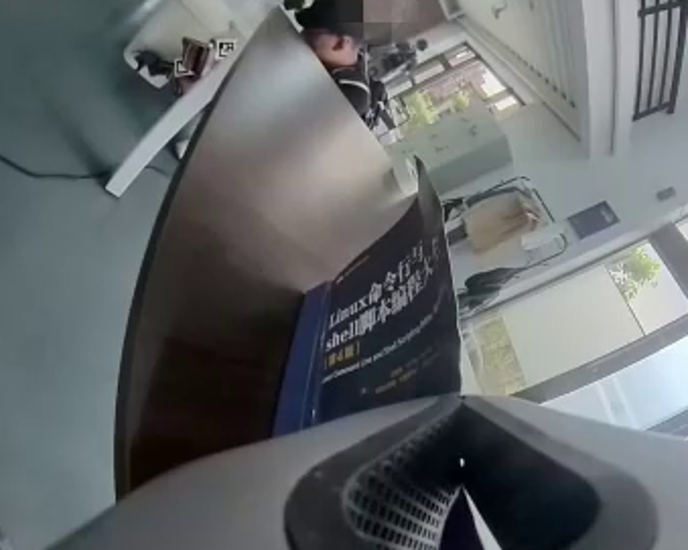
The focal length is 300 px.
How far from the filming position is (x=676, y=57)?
1.31m

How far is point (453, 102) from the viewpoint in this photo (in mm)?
4212

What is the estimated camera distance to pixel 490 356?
8.942 feet

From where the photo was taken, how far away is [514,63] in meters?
3.91

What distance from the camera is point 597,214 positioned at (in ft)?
7.35

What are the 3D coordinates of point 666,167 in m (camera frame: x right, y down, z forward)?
(3.232, -1.105, 1.884)

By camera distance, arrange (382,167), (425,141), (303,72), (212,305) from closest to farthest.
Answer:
(212,305) → (303,72) → (382,167) → (425,141)

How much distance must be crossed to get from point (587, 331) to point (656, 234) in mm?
1286

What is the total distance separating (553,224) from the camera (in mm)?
2304

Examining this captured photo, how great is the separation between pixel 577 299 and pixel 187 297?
313.7cm

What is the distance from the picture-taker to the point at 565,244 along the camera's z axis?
2192 millimetres

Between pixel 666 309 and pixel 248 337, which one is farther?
pixel 666 309

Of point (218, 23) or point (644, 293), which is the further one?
point (644, 293)

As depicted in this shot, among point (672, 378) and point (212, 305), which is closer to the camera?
point (212, 305)

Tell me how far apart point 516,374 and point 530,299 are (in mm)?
770

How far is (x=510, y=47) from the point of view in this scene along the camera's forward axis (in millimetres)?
4026

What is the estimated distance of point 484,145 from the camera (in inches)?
114.00

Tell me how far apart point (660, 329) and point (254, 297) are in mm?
3168

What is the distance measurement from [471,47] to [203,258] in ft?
20.69

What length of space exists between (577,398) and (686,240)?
1.97 metres

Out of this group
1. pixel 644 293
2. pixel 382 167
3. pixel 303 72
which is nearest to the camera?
pixel 303 72

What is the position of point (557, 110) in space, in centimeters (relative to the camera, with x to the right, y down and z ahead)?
(264.3, -218.7, 299.1)

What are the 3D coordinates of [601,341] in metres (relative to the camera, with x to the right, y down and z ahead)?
(2.220, 0.676, 2.080)
